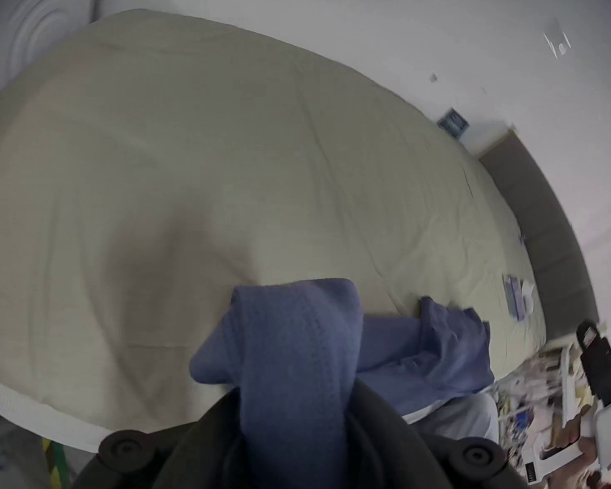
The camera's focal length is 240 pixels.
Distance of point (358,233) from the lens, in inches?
I'd estimate 13.4 inches.

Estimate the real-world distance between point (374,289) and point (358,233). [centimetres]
My estimate is 8.5 centimetres.

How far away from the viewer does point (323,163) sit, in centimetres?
It's 38.0 centimetres away.

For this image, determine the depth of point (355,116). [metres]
That's 0.533 metres.

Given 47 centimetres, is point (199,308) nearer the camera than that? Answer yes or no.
yes

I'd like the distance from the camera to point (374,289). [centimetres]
Somewhere near 30.9 centimetres.

